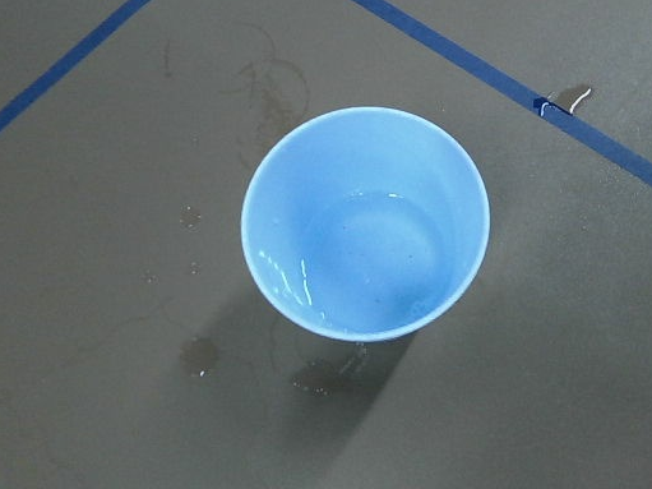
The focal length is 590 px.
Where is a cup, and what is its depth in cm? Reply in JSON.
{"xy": [365, 211], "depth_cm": 25.5}
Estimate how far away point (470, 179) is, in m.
0.197
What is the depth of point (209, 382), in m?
0.247
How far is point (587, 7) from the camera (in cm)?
30.5
